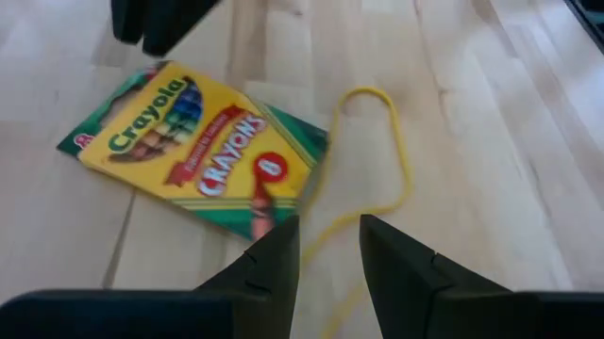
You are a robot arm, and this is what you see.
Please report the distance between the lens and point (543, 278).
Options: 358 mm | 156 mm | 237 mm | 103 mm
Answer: 156 mm
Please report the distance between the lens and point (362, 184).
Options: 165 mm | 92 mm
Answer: 165 mm
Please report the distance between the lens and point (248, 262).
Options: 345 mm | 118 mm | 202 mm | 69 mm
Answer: 69 mm
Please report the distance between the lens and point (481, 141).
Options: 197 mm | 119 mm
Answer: 197 mm
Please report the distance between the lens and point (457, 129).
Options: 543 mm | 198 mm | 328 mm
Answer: 198 mm
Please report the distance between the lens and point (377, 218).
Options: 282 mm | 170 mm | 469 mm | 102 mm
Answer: 102 mm
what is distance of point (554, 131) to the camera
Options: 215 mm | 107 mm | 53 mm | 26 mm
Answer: 215 mm
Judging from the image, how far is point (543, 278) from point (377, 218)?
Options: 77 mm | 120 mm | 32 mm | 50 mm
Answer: 120 mm
